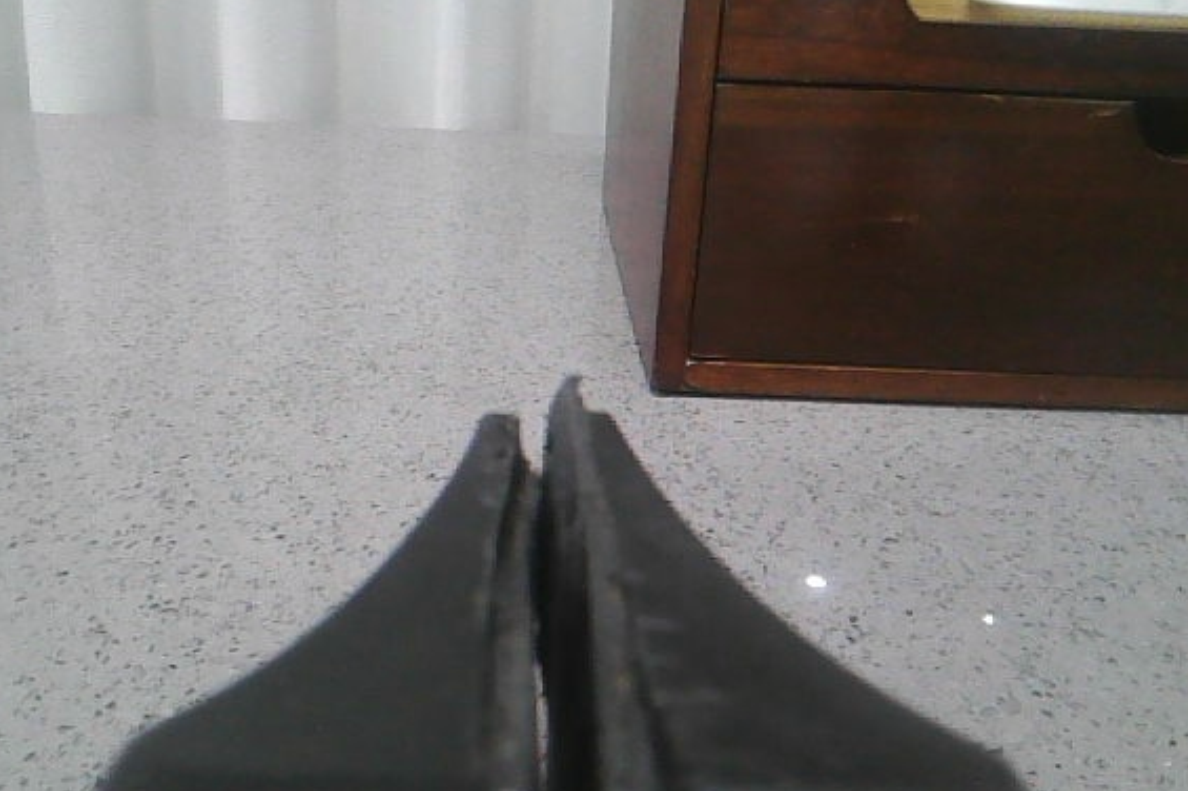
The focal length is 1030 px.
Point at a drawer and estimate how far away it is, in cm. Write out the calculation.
Pixel: (911, 230)
Edges: (954, 369), (965, 93)
Size in pixels = sqrt((965 - 954)^2 + (369 - 93)^2) = 276 px
True size: about 9.9 cm
Distance from the camera = focal length * true size / size in pixels = 1030 * 9.9 / 276 = 36.9 cm
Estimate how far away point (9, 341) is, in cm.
40.2
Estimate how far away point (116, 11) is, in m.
0.752
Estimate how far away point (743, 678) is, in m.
0.062
